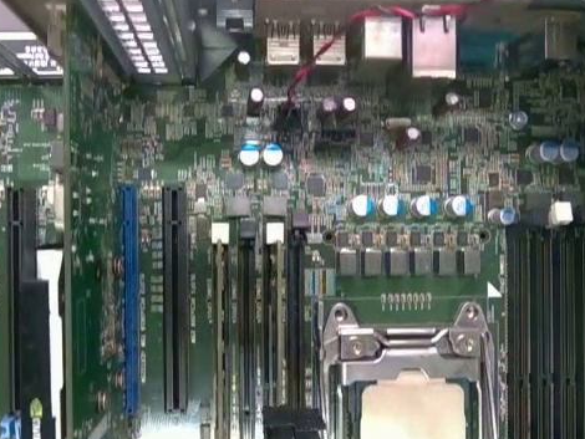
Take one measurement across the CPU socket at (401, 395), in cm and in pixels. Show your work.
Physical size ≈ 7.4 cm
Edges: (318, 395), (496, 395)
Apparent size = 496 - 318 = 178 px
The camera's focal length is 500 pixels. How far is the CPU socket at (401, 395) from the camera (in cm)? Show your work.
Distance = focal length × physical size / apparent size = 500 × 7.4 / 178 = 20.8 cm
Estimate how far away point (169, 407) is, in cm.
19.8
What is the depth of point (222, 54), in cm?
20.1
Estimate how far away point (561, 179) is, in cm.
21.1
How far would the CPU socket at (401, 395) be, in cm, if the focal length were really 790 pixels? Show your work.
Distance = focal length × physical size / apparent size = 790 × 7.4 / 178 = 32.8 cm
